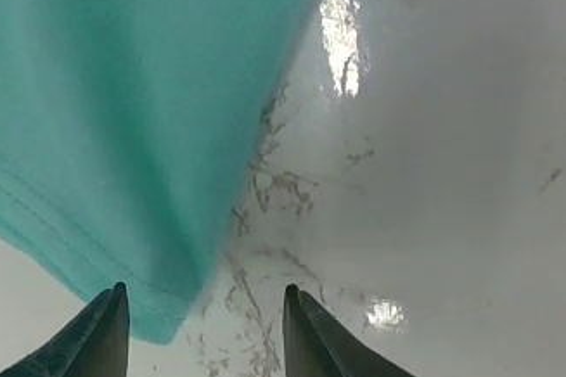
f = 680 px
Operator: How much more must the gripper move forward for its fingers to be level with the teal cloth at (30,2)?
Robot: 0.064m.
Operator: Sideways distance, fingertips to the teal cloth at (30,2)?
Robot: 0.042m to the left.
